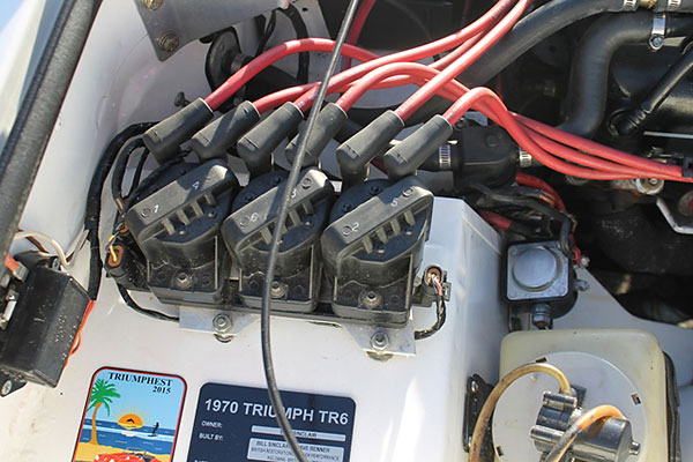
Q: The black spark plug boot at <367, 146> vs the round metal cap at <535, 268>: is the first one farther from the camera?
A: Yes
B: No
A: B
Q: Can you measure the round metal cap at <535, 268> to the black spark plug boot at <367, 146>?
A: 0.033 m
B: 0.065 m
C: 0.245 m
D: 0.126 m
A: C
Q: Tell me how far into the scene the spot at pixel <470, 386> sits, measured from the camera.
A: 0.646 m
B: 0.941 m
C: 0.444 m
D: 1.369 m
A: B
